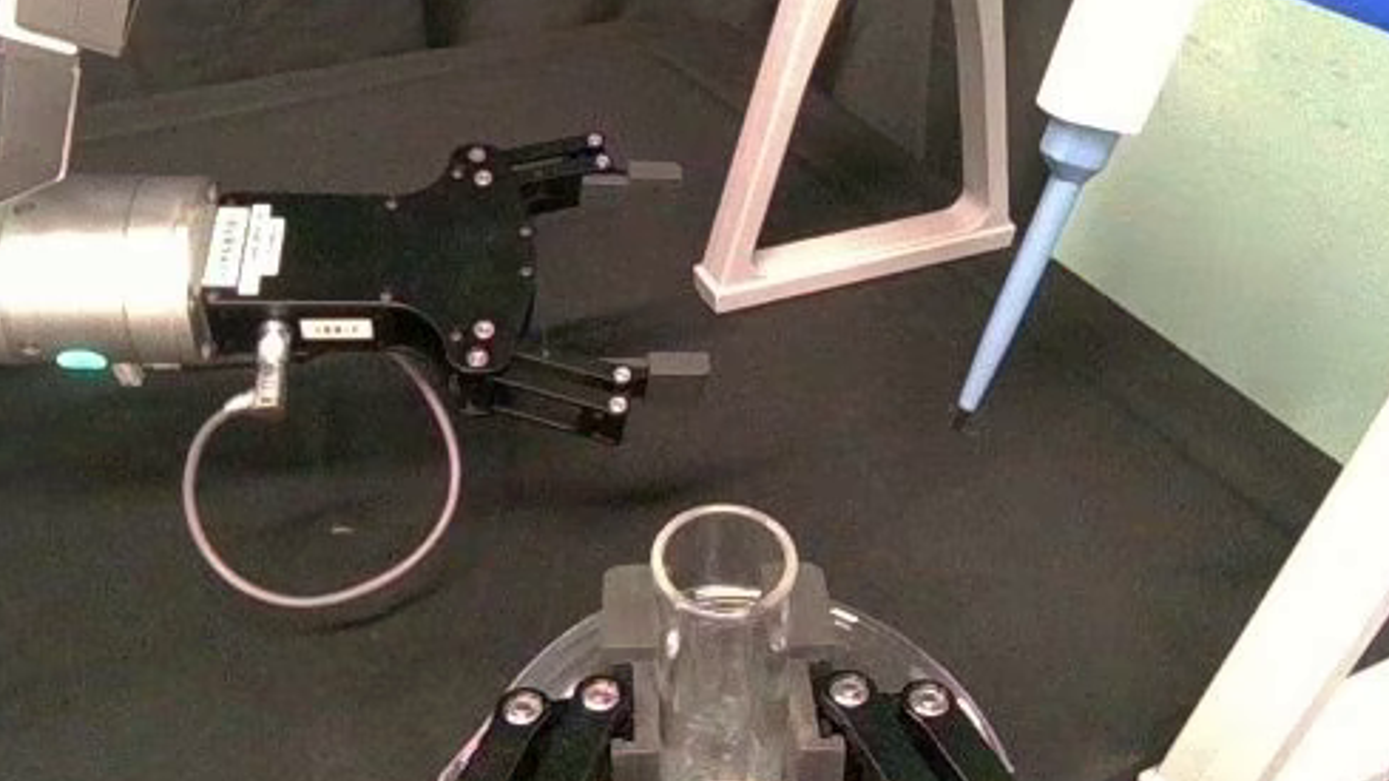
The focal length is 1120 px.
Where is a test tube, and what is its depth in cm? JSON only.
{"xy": [722, 560], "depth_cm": 15.0}
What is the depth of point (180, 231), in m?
0.319
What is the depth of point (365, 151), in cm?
64.4
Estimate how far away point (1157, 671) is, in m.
0.355
